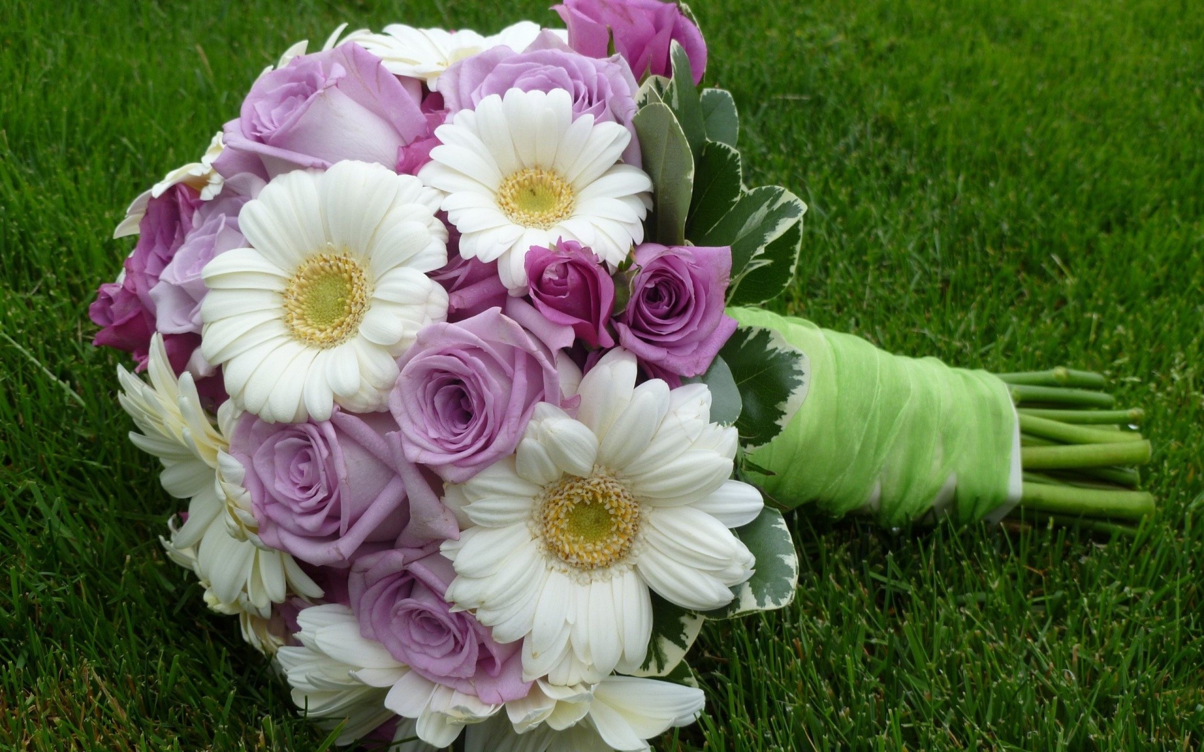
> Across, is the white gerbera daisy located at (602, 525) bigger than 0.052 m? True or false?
True.
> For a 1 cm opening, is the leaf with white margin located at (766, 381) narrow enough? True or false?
False.
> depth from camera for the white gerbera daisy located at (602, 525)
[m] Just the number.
0.451
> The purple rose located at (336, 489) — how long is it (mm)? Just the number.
71
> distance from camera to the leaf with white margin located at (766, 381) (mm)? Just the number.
482
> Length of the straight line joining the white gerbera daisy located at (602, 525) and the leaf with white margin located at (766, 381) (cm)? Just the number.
7.6
